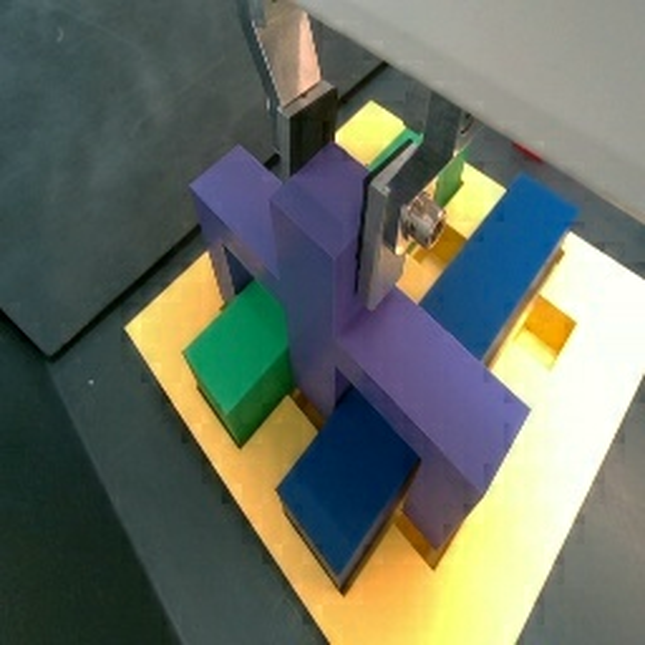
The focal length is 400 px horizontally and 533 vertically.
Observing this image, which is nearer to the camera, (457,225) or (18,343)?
(457,225)

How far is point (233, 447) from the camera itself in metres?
0.203

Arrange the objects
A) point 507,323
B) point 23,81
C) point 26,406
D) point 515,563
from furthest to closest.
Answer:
point 23,81 → point 26,406 → point 507,323 → point 515,563

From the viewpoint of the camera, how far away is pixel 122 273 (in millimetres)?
314

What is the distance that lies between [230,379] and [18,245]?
0.683 feet

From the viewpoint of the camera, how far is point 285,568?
0.577ft

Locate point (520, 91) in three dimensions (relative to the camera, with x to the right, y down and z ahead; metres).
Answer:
(0.031, -0.027, 0.059)

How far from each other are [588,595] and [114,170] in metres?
0.377

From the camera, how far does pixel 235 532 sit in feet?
0.773

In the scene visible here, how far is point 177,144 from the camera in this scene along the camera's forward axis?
0.329 m

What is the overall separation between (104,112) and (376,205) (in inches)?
11.07

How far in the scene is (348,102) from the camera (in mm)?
416

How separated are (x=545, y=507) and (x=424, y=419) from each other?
0.092m

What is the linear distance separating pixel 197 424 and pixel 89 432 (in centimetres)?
11.4

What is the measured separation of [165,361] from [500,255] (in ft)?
0.629

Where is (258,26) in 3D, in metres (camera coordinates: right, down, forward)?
(-0.016, -0.065, 0.113)

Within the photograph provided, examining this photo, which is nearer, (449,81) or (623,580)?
(449,81)

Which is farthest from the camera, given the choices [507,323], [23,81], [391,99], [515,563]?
[391,99]

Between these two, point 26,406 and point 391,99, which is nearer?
point 26,406

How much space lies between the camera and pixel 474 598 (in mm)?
166

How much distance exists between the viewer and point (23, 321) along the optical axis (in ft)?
0.934

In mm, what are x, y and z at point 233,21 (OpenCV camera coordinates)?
(-72, -202, 347)

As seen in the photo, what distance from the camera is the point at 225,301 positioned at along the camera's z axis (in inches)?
9.46
